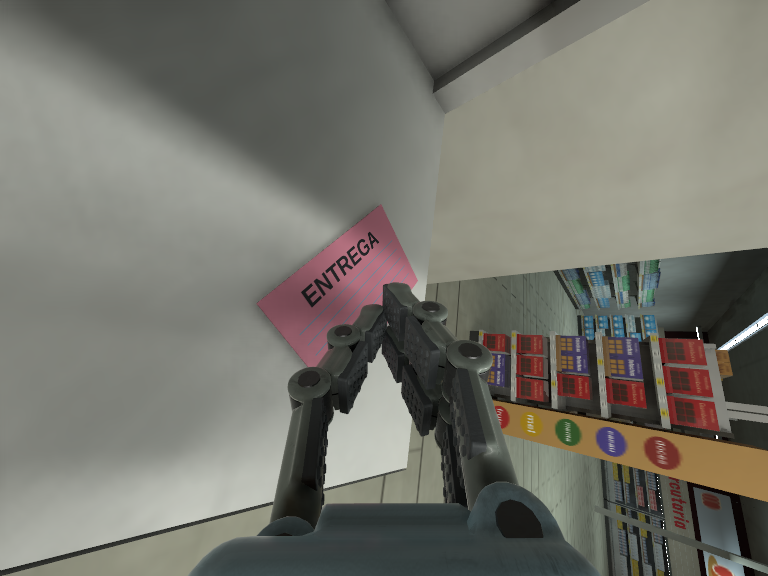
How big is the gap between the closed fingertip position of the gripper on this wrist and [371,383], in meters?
0.07

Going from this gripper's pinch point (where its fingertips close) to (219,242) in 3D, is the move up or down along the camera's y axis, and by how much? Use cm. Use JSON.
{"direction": "up", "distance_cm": 4.2}

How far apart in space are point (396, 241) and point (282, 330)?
0.12 meters

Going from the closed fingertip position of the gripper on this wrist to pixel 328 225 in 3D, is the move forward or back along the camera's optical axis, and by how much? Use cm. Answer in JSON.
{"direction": "forward", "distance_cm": 3.6}

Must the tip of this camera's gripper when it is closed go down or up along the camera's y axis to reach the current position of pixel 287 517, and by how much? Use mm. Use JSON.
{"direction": "down", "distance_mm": 30}

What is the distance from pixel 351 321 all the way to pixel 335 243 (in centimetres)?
5.3

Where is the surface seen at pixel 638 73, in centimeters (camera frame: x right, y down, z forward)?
(53.4, -45.0, 57.3)

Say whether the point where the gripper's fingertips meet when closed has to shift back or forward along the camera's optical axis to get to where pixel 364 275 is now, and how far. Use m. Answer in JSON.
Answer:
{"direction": "forward", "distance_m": 0.054}

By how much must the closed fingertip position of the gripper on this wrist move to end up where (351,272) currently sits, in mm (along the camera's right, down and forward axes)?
(-23, -31, 45)

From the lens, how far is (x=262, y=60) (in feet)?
0.51

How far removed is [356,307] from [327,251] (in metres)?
0.04

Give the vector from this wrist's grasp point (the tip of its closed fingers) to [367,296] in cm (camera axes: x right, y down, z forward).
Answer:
(-1.2, -1.4, 5.5)

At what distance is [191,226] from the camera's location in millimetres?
122

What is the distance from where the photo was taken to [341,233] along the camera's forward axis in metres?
0.19

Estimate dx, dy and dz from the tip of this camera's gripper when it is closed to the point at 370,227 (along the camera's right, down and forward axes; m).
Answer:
(-0.011, -0.066, 0.063)

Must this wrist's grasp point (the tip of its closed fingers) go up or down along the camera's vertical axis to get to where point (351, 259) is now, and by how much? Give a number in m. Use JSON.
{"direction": "up", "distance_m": 0.040}

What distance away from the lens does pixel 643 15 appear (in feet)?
1.60

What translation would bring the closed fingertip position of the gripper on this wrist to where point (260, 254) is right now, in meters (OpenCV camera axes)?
(-0.066, -0.038, 0.000)

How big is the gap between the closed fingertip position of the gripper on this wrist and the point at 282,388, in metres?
0.07

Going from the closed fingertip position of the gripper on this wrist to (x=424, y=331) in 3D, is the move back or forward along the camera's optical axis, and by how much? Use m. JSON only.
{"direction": "back", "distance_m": 0.042}
